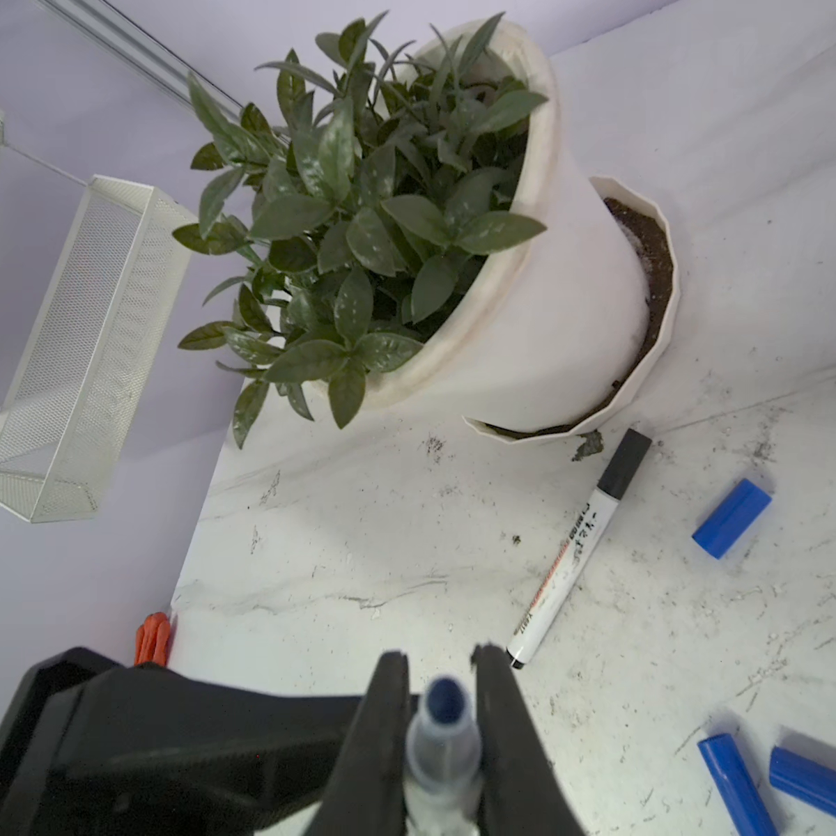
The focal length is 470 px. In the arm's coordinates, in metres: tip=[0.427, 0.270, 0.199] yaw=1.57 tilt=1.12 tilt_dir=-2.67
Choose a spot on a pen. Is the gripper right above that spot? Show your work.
Pen: pixel (444, 757)
Spot straight below the gripper: (432, 672)
Gap right in the picture ≈ 0.021 m
Gap up in the picture ≈ -0.008 m
Picture right, in the arm's axes = (cos(yaw), sin(yaw)) = (cos(1.57), sin(1.57)) = (0.001, 1.000)
Picture up, in the arm's axes = (-sin(yaw), cos(yaw)) = (-1.000, 0.001)
Move = gap right * picture right + gap up * picture up = 0.021 * (0.001, 1.000) + (-0.008) * (-1.000, 0.001) = (0.008, 0.021) m
Goal = tip + move = (0.427, 0.270) + (0.008, 0.021) = (0.435, 0.291) m
Distance to move = sqrt(0.008^2 + 0.021^2) = 0.022 m
Lined up (within 0.02 m)? 0.022 >= 0.02, so no
